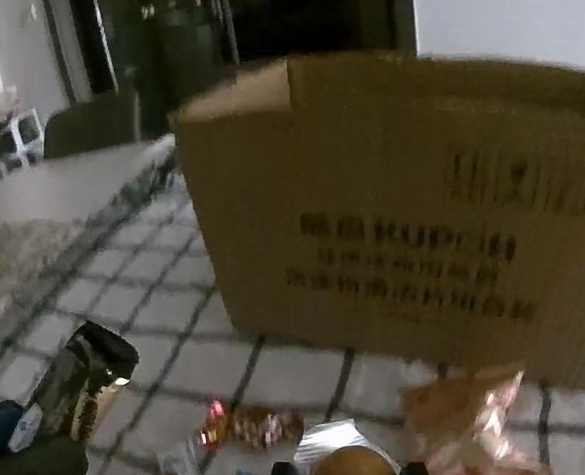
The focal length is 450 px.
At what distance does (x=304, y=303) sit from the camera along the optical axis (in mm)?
255

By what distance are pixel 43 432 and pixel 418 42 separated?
1.39 m

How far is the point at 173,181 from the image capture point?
600mm

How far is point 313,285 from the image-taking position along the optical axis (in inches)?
9.61

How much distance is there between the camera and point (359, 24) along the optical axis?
1488mm

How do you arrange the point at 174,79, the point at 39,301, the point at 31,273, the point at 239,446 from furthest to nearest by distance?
1. the point at 174,79
2. the point at 31,273
3. the point at 39,301
4. the point at 239,446

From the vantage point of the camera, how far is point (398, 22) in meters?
1.24

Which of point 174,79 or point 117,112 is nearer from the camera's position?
point 117,112

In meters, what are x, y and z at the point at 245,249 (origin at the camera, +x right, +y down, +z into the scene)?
(-0.026, 0.006, 0.250)

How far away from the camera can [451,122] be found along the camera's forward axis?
0.538 ft

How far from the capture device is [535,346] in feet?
0.66

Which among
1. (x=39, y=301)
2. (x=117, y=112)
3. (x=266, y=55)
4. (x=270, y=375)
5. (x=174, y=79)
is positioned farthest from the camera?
(x=174, y=79)

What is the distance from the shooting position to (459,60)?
276mm

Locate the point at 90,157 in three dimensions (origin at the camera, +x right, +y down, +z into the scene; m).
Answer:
(-0.431, -0.192, 0.899)

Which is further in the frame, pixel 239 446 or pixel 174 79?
pixel 174 79

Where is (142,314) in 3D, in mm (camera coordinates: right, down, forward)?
(-121, 57, 345)

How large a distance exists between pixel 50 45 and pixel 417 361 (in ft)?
7.33

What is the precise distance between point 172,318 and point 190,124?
0.17m

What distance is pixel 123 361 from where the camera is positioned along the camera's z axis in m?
0.13

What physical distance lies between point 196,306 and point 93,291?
0.428ft

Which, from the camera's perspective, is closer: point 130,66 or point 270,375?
point 270,375

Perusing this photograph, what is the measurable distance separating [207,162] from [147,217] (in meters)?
0.32

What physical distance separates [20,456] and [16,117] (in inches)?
94.04
